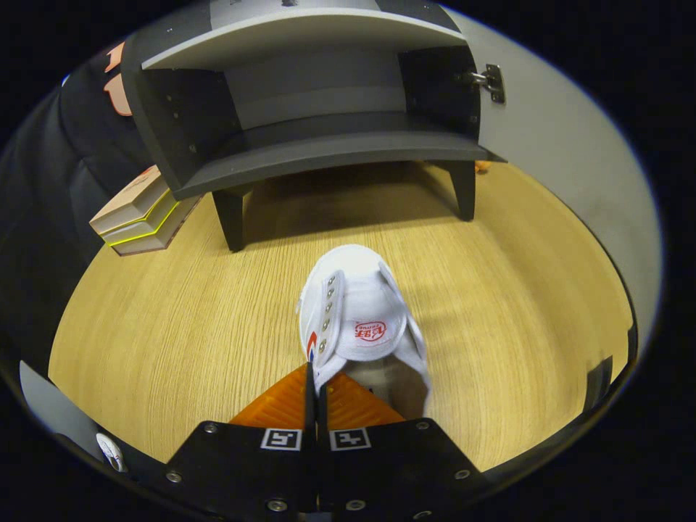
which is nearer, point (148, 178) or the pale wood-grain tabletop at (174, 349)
pale wood-grain tabletop at (174, 349)

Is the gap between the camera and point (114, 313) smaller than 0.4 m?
yes

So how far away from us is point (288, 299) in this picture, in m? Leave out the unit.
0.214

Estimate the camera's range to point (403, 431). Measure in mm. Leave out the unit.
64

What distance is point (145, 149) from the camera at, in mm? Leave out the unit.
500

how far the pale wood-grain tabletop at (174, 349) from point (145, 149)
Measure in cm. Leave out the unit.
81.9

